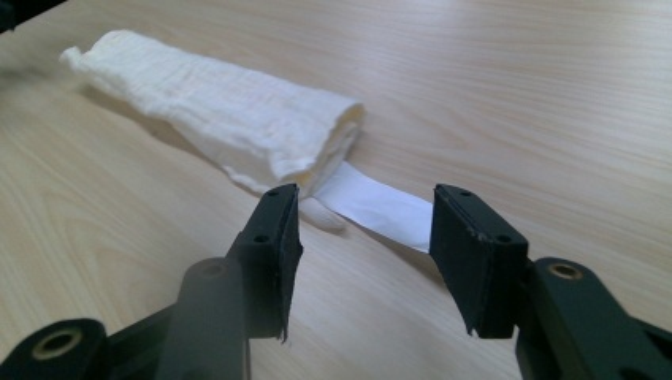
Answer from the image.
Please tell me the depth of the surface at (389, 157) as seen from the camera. About 203 millimetres
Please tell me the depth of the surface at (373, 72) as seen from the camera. About 258 millimetres
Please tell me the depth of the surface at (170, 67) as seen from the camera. About 259 millimetres
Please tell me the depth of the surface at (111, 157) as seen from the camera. About 249 millimetres
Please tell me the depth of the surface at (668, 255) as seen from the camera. About 144 millimetres
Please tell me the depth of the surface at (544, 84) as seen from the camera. About 218 millimetres
